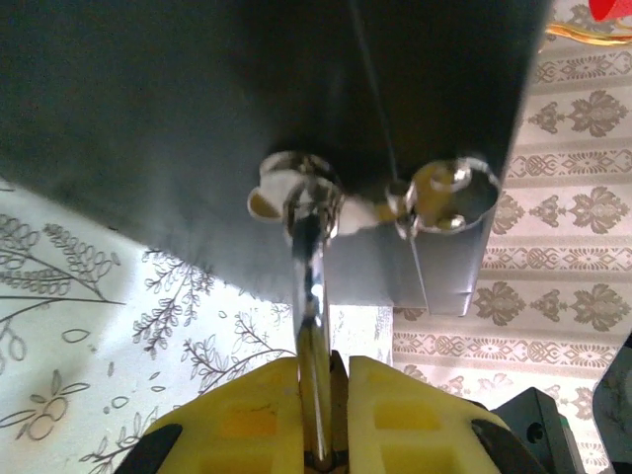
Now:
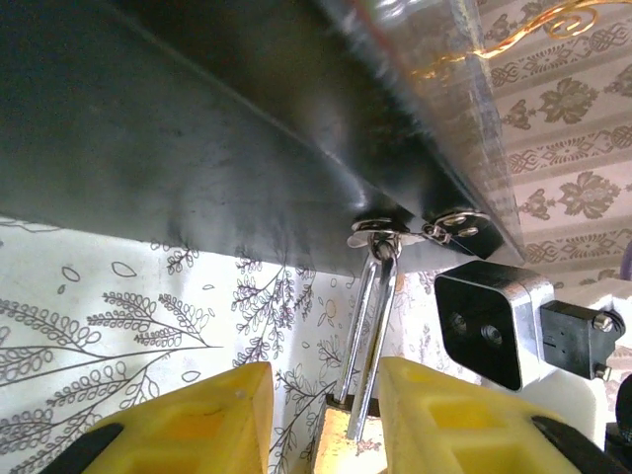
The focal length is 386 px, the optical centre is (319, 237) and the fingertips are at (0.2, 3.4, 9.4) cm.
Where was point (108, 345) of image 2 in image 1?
out of view
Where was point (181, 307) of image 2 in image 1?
[75, 246]
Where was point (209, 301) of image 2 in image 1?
[115, 245]
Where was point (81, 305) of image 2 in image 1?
out of view
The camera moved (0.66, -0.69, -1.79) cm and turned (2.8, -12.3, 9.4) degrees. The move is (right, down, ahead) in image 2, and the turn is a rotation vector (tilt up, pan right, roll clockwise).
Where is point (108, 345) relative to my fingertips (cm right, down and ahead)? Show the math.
In image 1: out of view, so can't triangulate
Depth ≈ 9.4 cm
Right of the camera = (x − centre x) × depth / focal length = (108 − 319) × 9.4 / 386 = -5.1 cm
Down from the camera = (y − centre y) × depth / focal length = (345 − 237) × 9.4 / 386 = 2.6 cm
From the fingertips = (right, down, depth) − fingertips = (-5.1, 2.6, 9.4) − (0.2, 3.4, 9.4) = (-5.3, -0.8, 0.0) cm
Between the fingers? no
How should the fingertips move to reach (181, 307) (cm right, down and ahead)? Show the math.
In image 1: (75, 246)
Lens distortion: small
Without the rotation = (75, 246) rotated by (-2.8, 12.3, -9.4) degrees = (183, 293)
Parallax in y = 293 − 307 = -14 px
Pixels from centre = 293 − 237 = 56 px
Depth = (focal length × move down − pixels from centre × move ahead) / parallax = (386 × (-0.69) − 56 × (-1.79)) / (-14) = (-266.34 − (-100.24)) / (-14) = -166.1 / (-14) = 11.9 cm
Right of the camera = (x − centre x) × depth / focal length = (181 − 319) × 11.9 / 386 = -4.3 cm
Down from the camera = (y − centre y) × depth / focal length = (307 − 237) × 11.9 / 386 = 2.2 cm
From the fingertips = (right, down, depth) − fingertips = (-4.3, 2.2, 11.9) − (0.2, 3.4, 9.4) = (-4.5, -1.2, 2.5) cm
Between the fingers? no
